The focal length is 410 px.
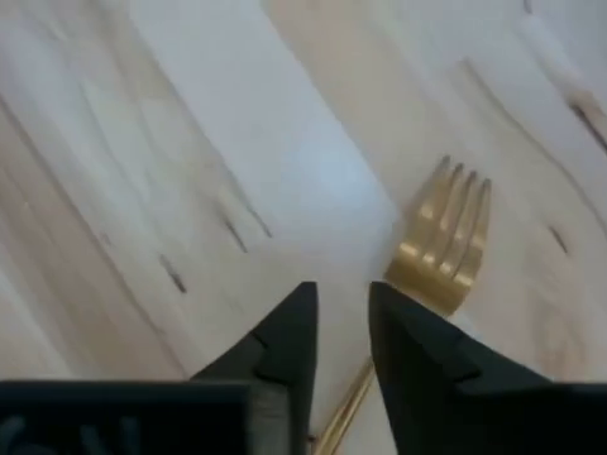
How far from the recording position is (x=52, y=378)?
0.479 feet

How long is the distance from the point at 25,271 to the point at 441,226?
14.8cm

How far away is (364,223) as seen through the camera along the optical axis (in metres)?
0.149

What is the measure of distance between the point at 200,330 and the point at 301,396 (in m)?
0.074

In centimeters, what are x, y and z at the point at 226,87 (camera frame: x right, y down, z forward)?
(-2.8, -5.1, 15.1)

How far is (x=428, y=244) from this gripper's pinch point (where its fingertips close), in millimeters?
41

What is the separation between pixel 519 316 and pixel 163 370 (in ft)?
0.426

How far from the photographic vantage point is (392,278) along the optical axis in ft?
0.455

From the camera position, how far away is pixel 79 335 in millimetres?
147

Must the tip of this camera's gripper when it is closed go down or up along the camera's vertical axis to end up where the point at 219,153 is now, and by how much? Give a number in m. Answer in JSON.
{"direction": "up", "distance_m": 0.046}

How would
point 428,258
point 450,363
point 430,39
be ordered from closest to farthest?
1. point 450,363
2. point 428,258
3. point 430,39

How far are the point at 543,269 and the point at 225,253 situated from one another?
0.116 m

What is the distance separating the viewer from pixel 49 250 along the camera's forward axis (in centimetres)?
14.8

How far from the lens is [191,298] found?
0.485ft

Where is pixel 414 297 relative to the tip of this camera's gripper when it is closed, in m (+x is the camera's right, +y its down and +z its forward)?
(0.025, 0.004, 0.027)

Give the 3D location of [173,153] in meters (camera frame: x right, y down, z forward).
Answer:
(-0.047, -0.027, 0.150)

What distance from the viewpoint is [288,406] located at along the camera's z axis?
64 millimetres

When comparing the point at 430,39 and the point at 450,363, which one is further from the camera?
the point at 430,39

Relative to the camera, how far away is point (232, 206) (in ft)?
0.490

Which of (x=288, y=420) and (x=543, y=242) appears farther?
(x=543, y=242)

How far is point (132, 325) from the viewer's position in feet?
0.483

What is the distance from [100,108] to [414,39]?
119mm

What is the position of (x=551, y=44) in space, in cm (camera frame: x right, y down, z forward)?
(9.3, -6.9, 15.2)

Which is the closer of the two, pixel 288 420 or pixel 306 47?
pixel 288 420

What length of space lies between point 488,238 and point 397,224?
3.4cm

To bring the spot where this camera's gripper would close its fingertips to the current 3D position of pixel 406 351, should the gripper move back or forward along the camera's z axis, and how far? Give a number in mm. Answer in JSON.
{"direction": "back", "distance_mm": 30}

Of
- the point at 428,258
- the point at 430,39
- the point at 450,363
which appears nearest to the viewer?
the point at 450,363
